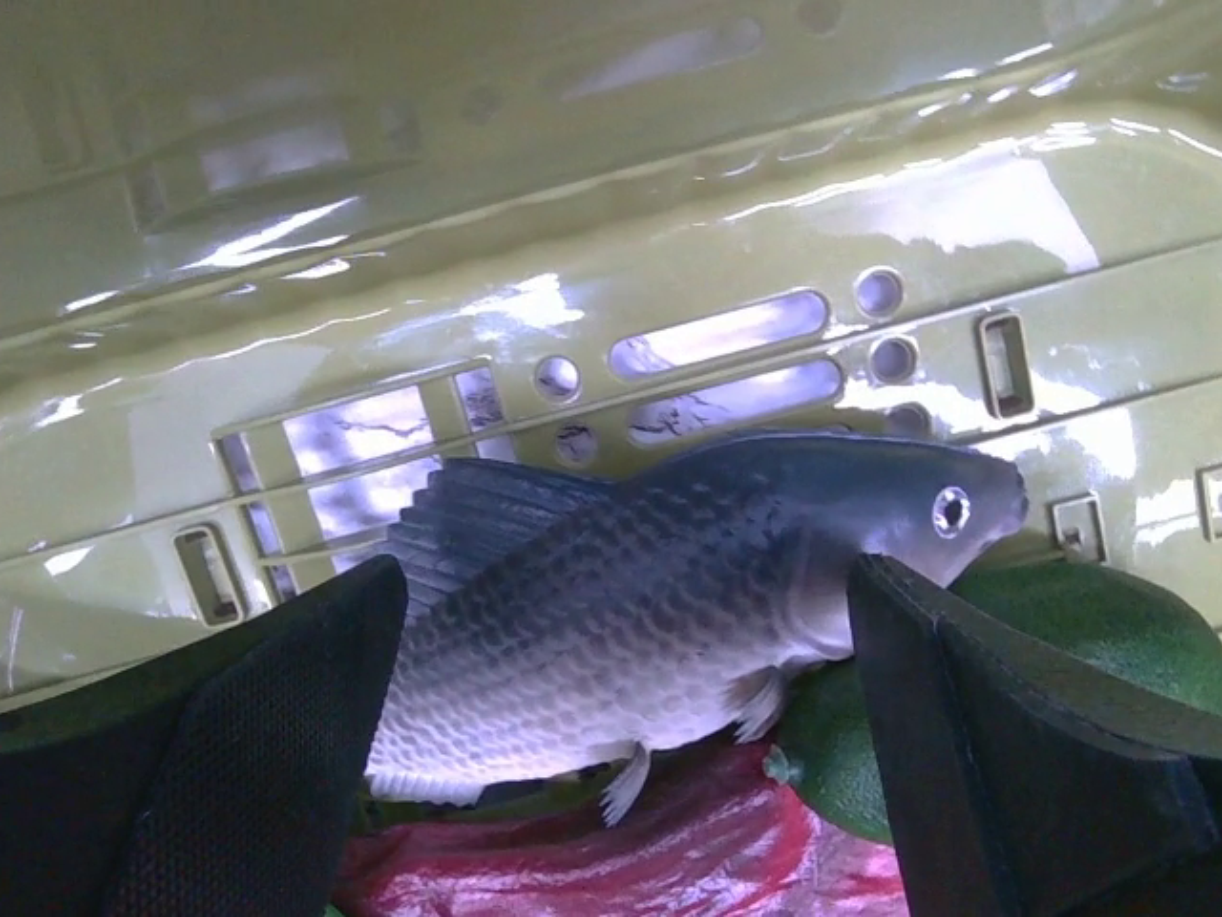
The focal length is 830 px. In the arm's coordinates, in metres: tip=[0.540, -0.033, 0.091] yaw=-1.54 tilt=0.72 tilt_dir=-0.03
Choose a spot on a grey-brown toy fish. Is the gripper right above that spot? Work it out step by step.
Grey-brown toy fish: at (627, 602)
Where the gripper would land: (625, 562)
Error right in the picture ≈ 0.001 m
Error up in the picture ≈ -0.007 m
Picture right, in the arm's axes = (cos(yaw), sin(yaw)) = (cos(-1.54), sin(-1.54)) = (0.031, -1.000)
Picture up, in the arm's axes = (-sin(yaw), cos(yaw)) = (1.000, 0.031)
Move = error right × picture right + error up × picture up = 0.001 × (0.031, -1.000) + (-0.007) × (1.000, 0.031) = (-0.007, -0.001) m
Target = tip + move = (0.540, -0.033) + (-0.007, -0.001) = (0.533, -0.034) m
Distance to move = √((-0.007)² + (-0.001)²) = 0.007 m
Lined up (within 0.02 m)? 0.007 < 0.02, so yes
